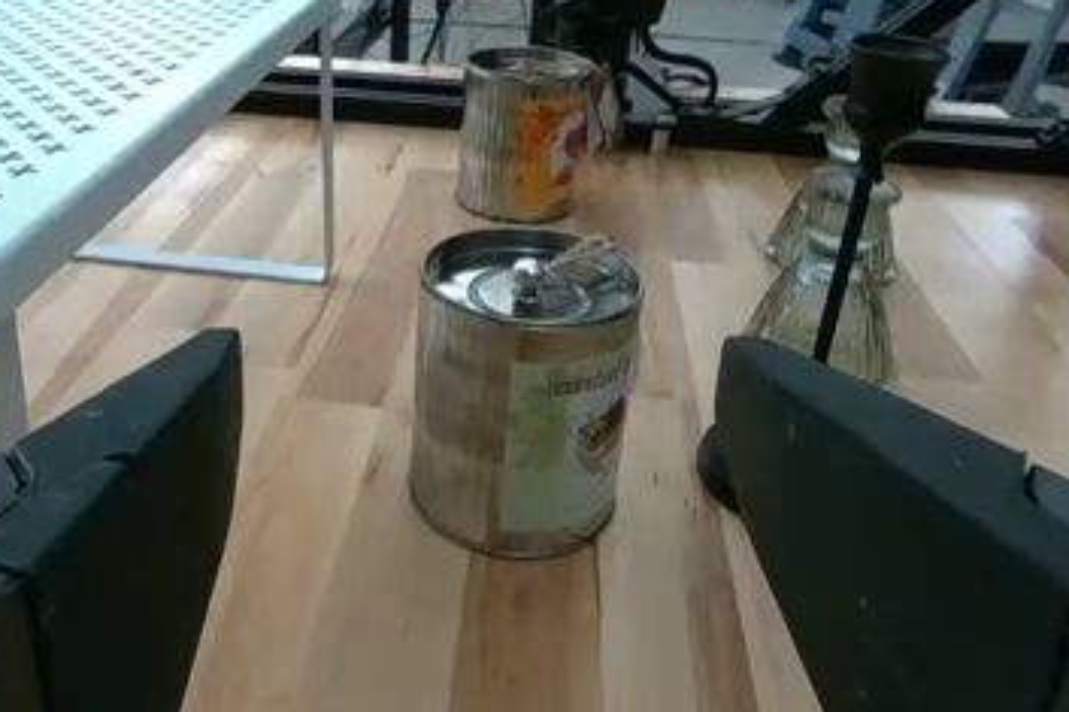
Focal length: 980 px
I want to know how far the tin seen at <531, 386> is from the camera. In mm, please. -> 305 mm
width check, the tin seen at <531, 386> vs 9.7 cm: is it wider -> no
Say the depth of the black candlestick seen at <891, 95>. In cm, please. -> 31.0 cm
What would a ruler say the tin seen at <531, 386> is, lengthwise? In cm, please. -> 11.2 cm
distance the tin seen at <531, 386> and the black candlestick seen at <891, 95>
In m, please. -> 0.147 m
